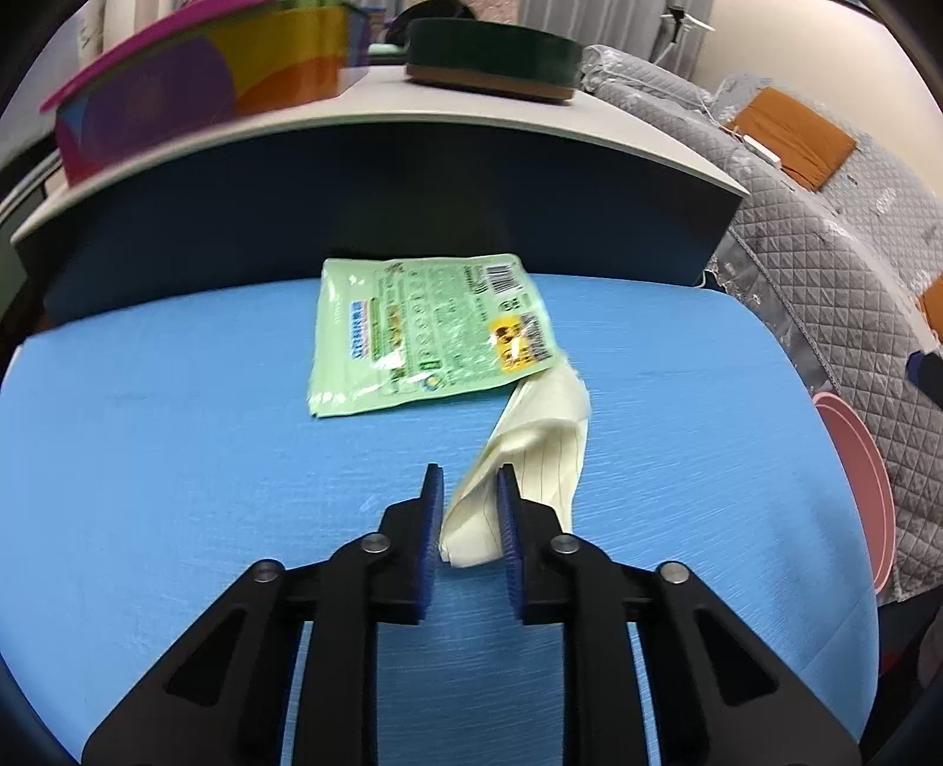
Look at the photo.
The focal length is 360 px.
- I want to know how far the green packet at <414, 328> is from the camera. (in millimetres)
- approx. 180 mm
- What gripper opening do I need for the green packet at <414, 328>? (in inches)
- approx. 4.7 in
